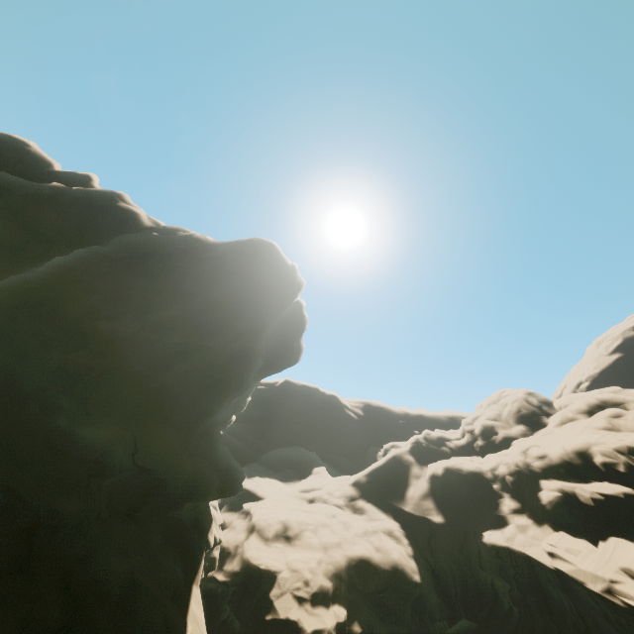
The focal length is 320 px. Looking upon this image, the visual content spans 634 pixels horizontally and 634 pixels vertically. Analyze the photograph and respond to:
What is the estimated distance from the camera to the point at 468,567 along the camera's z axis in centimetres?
2467

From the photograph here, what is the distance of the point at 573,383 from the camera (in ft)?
221

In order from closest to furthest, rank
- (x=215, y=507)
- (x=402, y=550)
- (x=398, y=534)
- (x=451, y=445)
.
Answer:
(x=215, y=507) → (x=402, y=550) → (x=398, y=534) → (x=451, y=445)

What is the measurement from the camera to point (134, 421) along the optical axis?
47.8 feet

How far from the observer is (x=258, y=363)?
68.1ft

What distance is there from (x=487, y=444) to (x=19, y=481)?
121ft

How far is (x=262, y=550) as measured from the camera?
72.0 feet

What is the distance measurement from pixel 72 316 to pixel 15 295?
224cm

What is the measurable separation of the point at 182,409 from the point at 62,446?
5248 millimetres

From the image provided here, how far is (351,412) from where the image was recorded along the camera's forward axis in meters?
59.6

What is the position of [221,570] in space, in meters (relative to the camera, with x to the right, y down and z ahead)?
(-6.56, 17.38, 21.77)

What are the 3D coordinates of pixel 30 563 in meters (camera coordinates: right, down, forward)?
(-8.28, 7.11, 9.16)

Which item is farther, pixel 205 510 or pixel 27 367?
pixel 205 510

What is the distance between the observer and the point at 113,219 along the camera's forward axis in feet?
75.9

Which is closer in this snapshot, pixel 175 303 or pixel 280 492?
pixel 175 303

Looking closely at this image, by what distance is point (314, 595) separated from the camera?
19859 mm

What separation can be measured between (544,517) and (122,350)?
28603 mm

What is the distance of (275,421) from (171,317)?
134 feet

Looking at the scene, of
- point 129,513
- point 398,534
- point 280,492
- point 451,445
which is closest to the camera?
point 129,513

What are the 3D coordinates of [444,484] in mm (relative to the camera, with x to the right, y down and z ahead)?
(11934, 15742, 29719)

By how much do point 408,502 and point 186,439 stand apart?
24.0 m

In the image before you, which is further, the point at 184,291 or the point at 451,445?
the point at 451,445

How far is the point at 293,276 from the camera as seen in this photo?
26.7 metres
